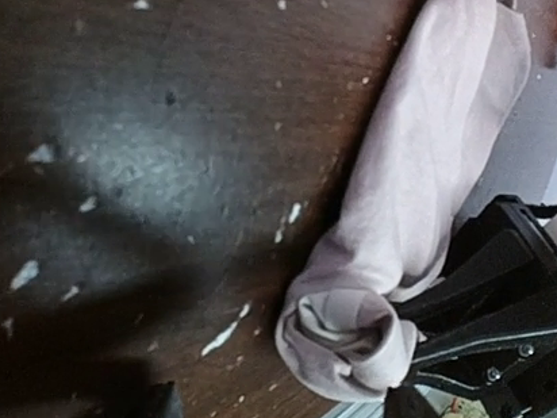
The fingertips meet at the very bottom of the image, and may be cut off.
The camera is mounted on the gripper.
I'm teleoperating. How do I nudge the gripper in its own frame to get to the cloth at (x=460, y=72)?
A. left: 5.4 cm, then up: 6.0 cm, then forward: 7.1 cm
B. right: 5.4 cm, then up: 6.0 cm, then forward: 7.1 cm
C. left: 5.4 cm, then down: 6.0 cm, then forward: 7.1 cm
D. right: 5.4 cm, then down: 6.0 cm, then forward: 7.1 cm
B
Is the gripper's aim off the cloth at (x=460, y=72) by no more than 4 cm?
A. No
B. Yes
A
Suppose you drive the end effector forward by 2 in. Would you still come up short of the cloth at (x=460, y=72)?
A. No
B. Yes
B
